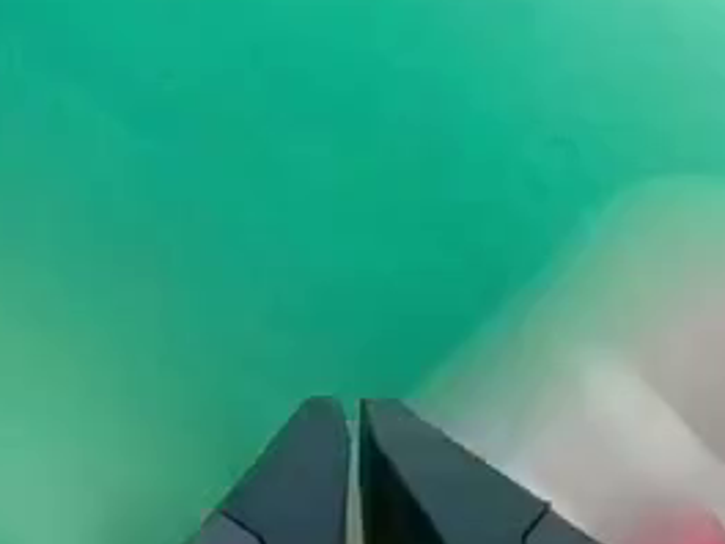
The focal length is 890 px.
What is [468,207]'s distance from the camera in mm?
251

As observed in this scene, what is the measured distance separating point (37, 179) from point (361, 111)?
91mm

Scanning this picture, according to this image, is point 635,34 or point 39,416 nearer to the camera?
point 39,416

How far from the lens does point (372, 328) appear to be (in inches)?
9.42

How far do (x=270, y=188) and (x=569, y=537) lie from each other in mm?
184

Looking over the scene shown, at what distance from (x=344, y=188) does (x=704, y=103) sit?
0.354ft

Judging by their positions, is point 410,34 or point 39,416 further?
point 410,34

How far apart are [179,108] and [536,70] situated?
103 mm

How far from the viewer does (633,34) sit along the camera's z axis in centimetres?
27.2

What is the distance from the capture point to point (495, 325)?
244mm

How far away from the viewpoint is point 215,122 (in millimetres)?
248

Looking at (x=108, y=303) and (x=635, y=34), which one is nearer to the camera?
(x=108, y=303)

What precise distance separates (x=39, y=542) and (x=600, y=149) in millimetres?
184

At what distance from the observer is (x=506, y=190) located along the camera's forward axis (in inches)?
10.00

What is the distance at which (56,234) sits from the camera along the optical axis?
9.21 inches

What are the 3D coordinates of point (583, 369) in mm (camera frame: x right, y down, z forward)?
(57, 26, 240)

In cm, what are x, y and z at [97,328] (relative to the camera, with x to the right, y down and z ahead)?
(-7.0, 1.5, 23.0)

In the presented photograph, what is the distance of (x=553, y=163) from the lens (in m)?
0.26

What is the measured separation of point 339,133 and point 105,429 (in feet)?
0.34

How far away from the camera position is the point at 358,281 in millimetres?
242

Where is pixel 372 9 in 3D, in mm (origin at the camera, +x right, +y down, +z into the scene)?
(2, -76, 264)
